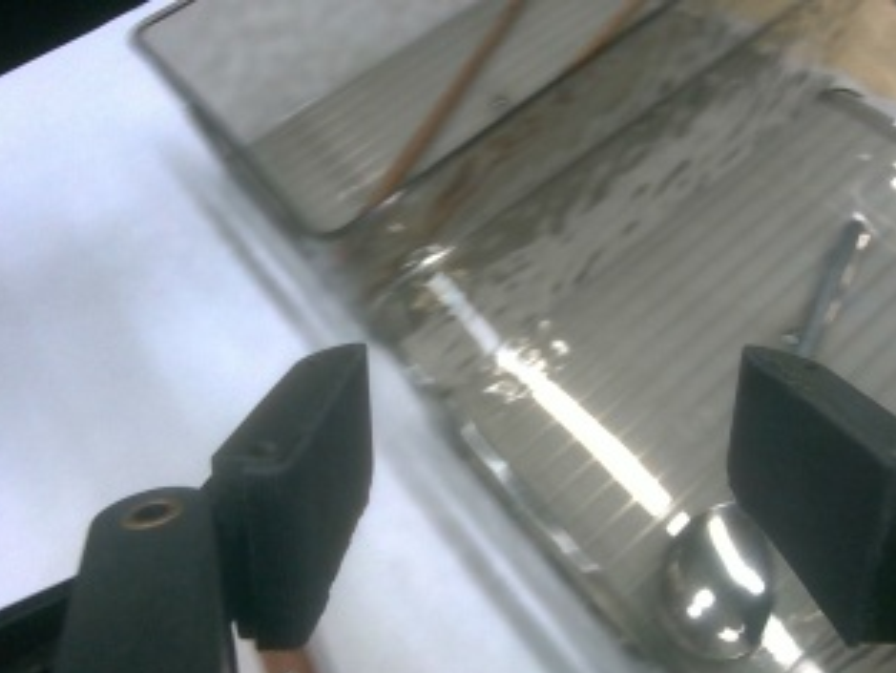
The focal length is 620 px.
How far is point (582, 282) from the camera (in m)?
0.26
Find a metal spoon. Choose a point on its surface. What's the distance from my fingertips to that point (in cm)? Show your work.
Where the fingertips would meet: at (543, 391), depth ~ 11.2 cm
Metal spoon: at (719, 582), depth ~ 19.9 cm
Ahead = object depth - fingertip depth = 19.9 - 11.2 = 8.7 cm
Right of the fingertips ~ 6.4 cm
Down from the fingertips ~ 6.8 cm
Total distance = sqrt(ahead**2 + right**2 + down**2) = sqrt(8.7**2 + 6.4**2 + 6.8**2) = 12.8 cm
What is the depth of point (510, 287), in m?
0.23
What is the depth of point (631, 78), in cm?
23.5
